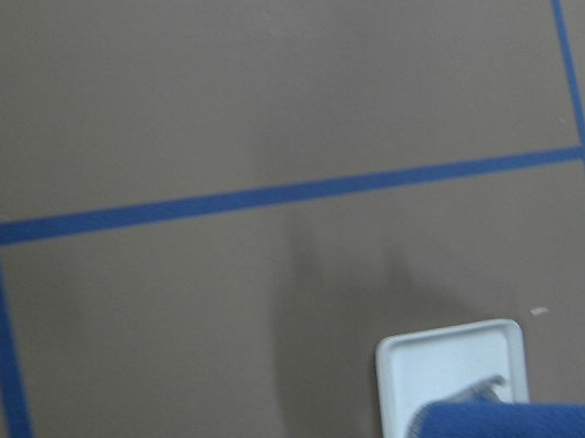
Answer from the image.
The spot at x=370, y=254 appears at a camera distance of 12.6 in.
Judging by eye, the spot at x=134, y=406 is 10.3 in from the camera.
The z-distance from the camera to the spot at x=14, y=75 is 10.0 in.
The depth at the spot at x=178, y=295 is 10.8 in.
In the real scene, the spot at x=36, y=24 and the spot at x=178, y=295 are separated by 6.1 in, point to point.
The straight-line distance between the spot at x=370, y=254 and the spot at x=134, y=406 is 6.3 in.
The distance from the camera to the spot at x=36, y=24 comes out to 10.3 in.
